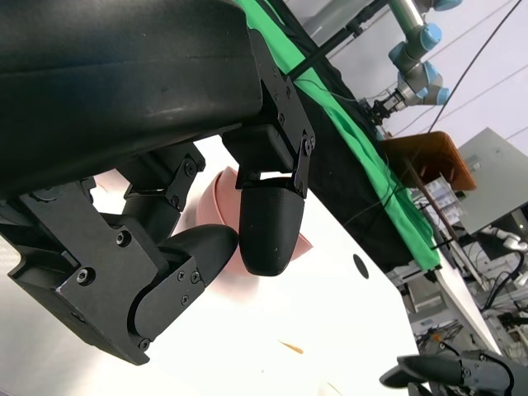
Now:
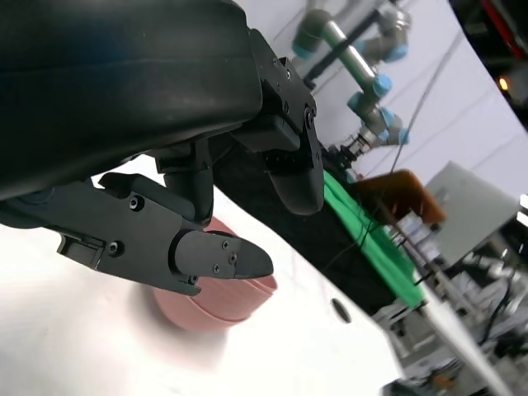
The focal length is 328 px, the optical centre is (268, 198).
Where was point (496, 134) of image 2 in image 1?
out of view
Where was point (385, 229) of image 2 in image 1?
[408, 192]
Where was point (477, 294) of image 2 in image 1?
[485, 264]
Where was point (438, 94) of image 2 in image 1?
[488, 52]
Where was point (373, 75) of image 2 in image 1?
[422, 24]
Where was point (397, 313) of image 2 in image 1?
[410, 273]
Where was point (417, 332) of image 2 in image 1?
[419, 293]
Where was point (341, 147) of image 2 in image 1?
[375, 101]
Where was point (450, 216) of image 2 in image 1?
[478, 185]
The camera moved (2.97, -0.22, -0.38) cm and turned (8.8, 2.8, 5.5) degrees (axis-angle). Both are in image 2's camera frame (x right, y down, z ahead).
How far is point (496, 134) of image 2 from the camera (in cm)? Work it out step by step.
Match in image 1: out of view, so can't triangulate
Depth by eye ≈ 200.4 cm
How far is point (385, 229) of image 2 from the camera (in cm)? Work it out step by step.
Match in image 1: (408, 192)
Lens distortion: small
With the camera's turn undone = (408, 192) rotated by (-8.8, -2.8, -5.5) degrees = (391, 230)
Disparity in x = 391 − 385 = 6 px, too small to triangulate
Depth by eye ≈ 129.1 cm
